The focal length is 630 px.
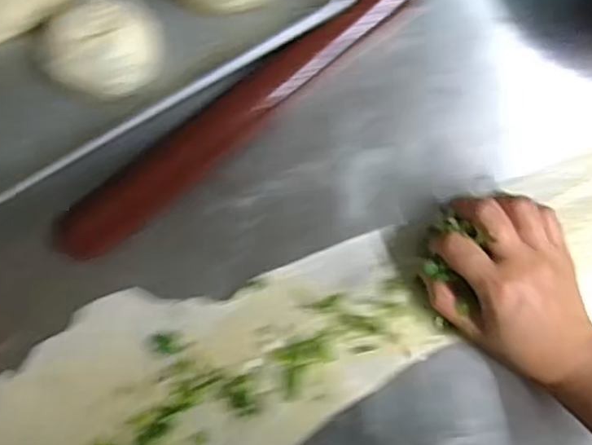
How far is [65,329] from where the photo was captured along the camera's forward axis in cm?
47.9

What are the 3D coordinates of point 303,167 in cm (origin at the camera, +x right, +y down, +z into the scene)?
(0.5, -4.1, 47.3)

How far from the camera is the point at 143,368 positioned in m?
0.472

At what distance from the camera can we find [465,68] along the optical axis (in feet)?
1.570

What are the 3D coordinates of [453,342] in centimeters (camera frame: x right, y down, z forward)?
(11.1, 8.5, 46.5)

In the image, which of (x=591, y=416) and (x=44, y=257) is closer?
(x=591, y=416)

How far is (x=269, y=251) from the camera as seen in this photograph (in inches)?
18.66

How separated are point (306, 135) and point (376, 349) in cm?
16.4

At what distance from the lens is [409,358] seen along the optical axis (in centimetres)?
46.6

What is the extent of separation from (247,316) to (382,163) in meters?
0.152

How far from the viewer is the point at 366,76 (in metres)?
0.472

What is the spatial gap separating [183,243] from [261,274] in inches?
2.49

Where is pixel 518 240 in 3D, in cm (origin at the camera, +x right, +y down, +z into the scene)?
(14.4, 1.1, 42.5)

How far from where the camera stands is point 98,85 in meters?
0.442

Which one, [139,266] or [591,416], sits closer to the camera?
[591,416]

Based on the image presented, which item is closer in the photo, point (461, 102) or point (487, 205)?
point (487, 205)

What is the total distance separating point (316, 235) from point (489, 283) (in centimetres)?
12.6

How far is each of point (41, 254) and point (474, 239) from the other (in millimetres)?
314

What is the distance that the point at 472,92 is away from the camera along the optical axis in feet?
1.582

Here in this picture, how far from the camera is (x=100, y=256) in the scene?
1.561 ft

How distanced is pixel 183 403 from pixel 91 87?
239mm
